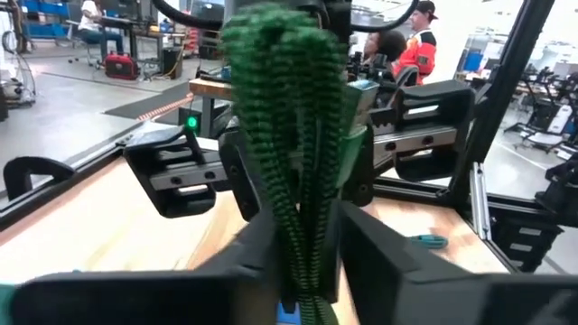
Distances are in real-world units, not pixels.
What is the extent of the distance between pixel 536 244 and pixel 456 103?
68.1 cm

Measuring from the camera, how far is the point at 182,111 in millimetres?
2230

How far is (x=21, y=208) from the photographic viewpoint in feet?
1.312

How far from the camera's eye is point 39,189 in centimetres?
43.8

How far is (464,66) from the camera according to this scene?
450.6 cm

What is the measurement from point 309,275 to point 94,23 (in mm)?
5995

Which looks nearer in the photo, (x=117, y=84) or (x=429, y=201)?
(x=429, y=201)

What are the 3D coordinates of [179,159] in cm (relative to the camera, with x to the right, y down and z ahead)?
(-7.3, -0.4, 19.0)

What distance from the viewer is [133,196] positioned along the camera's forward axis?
0.488 meters

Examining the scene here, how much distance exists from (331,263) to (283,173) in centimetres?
3.9

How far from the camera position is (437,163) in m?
0.168

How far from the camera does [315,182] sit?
8.6cm

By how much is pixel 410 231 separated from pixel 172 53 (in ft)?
17.893

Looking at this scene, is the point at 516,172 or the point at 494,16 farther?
the point at 494,16

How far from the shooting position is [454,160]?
0.540ft

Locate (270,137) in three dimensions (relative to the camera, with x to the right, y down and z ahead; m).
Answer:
(-0.006, -0.007, 0.079)

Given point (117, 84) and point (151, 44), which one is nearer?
point (117, 84)
